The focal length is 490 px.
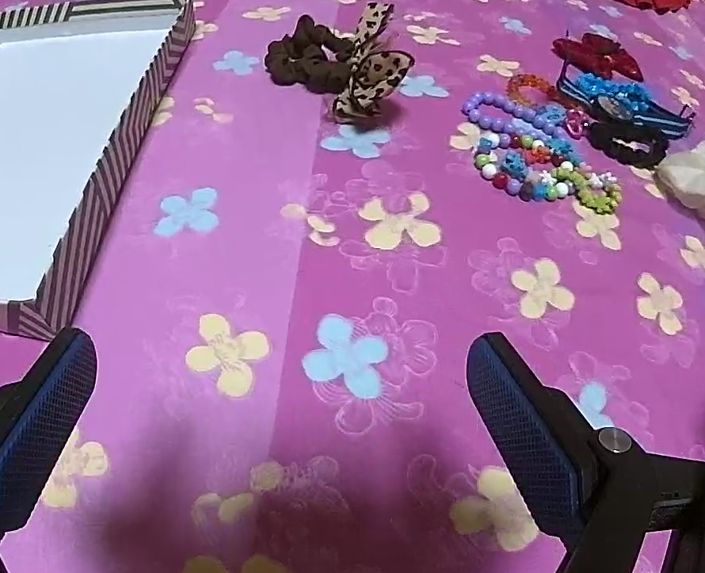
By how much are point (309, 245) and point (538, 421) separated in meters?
0.183

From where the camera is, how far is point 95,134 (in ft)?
0.929

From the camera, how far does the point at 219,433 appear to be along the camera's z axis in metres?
0.190

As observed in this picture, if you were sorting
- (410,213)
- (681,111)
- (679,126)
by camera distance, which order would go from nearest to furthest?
(410,213), (679,126), (681,111)

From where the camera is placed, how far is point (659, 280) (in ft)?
0.858

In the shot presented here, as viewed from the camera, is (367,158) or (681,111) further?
(681,111)

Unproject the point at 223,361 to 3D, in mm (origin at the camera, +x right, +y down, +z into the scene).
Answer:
(-56, 34, 209)

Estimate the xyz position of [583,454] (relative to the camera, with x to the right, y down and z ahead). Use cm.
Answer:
(4.0, 3.0, 7.4)

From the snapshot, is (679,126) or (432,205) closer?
(432,205)

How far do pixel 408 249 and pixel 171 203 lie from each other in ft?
0.439

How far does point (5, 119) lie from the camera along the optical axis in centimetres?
28.6

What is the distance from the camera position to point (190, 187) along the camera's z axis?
26.7cm

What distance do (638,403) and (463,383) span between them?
97 millimetres

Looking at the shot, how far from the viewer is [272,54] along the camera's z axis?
331 mm

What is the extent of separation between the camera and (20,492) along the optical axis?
0.066 meters

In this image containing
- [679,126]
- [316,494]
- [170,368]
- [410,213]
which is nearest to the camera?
[316,494]

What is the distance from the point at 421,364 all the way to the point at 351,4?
0.390 meters

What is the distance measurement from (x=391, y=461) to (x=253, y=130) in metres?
0.221

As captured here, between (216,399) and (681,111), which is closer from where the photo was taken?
(216,399)

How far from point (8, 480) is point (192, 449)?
0.415ft

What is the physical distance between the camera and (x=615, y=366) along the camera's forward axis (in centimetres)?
22.5

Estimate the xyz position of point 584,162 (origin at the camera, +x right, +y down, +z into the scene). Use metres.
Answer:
(0.162, -0.078, 0.301)

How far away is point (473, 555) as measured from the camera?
0.171m
